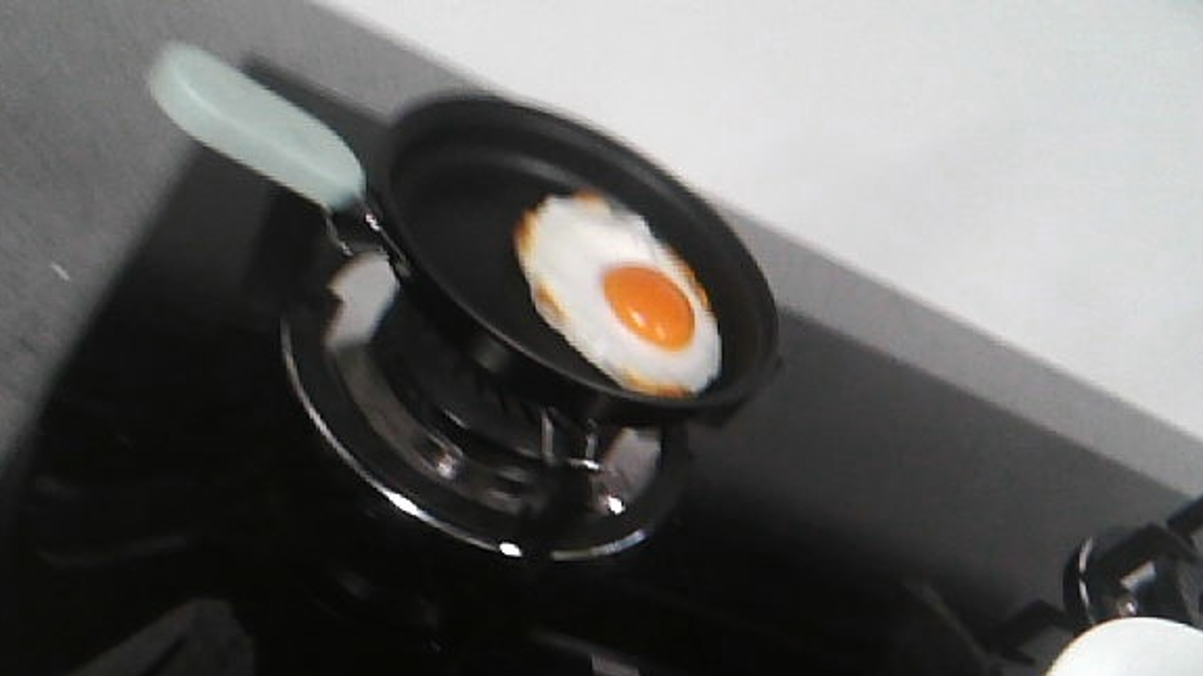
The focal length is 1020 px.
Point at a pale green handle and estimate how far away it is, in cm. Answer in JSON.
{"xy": [214, 103], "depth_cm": 27.2}
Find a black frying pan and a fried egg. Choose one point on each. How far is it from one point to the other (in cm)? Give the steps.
Black frying pan: at (465, 166), depth ≈ 40.6 cm
Fried egg: at (622, 298), depth ≈ 37.8 cm
Difference across the image ≈ 8.3 cm
Depth difference = 40.6 - 37.8 = 2.8 cm
Total distance = √(difference across the image² + depth difference²) = √(8.3² + 2.8²) = 8.8 cm
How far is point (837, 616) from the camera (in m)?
0.45
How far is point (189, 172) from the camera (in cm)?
42.4
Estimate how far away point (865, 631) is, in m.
0.45
